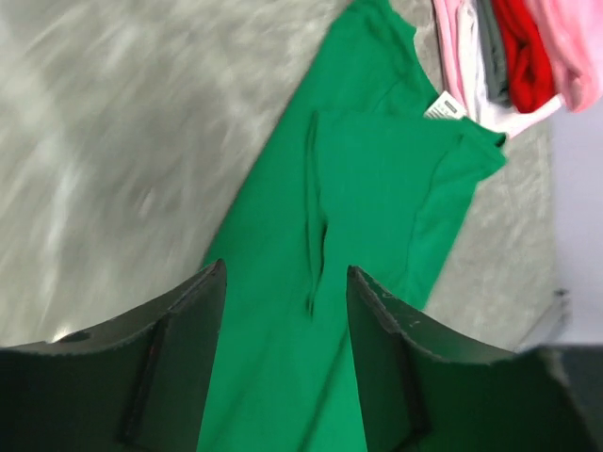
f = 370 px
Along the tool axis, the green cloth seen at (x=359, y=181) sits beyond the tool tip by 150mm.
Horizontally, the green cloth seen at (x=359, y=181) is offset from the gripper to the right.
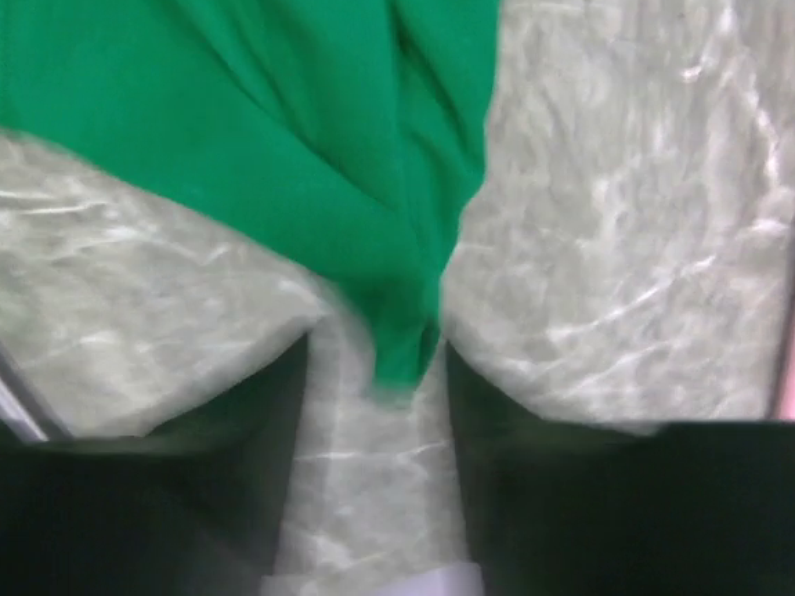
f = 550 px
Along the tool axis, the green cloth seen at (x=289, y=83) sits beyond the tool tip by 72mm.
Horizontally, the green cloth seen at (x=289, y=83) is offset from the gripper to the left.
